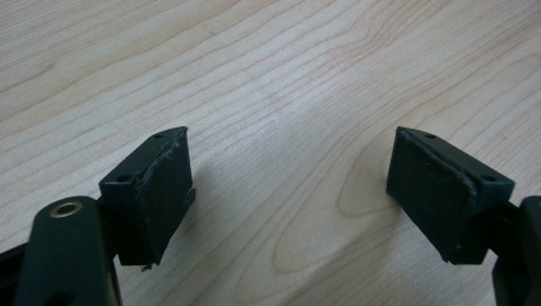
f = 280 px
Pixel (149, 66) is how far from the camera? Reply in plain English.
From the look of it, pixel (149, 66) is 12.6 cm from the camera.
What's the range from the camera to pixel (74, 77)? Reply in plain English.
From the look of it, pixel (74, 77) is 12.3 cm from the camera.
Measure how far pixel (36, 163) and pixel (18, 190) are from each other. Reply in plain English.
The Euclidean distance from pixel (36, 163) to pixel (18, 190) measures 1.1 cm.
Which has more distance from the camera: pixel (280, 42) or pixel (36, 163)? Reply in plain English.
Between pixel (36, 163) and pixel (280, 42), the one lying at greater depth is pixel (280, 42).
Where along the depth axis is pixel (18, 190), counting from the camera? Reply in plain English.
In camera coordinates, pixel (18, 190) has a depth of 10.1 cm.
